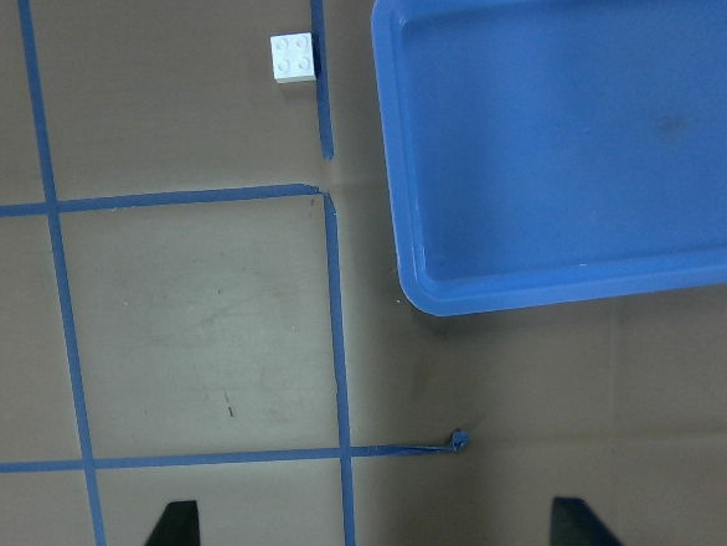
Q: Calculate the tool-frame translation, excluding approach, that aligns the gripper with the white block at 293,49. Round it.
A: left by 4 cm / up by 22 cm
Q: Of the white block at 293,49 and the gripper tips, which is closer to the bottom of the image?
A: the gripper tips
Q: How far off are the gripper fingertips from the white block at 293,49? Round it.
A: approximately 39 cm
